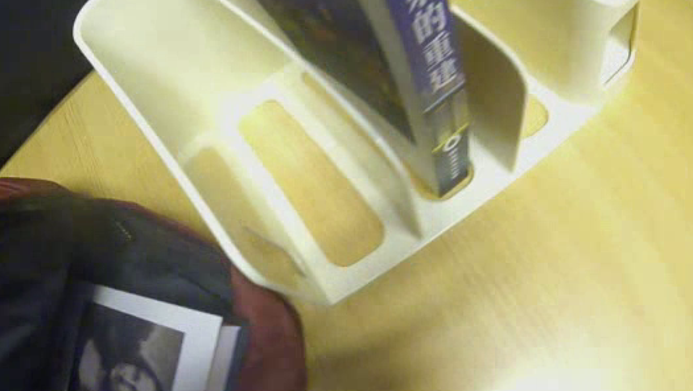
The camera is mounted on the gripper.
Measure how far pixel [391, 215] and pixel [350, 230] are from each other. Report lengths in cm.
Approx. 3.6 cm
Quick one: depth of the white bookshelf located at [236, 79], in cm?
Approx. 37.1 cm
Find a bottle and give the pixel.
This photo doesn't show any bottle.
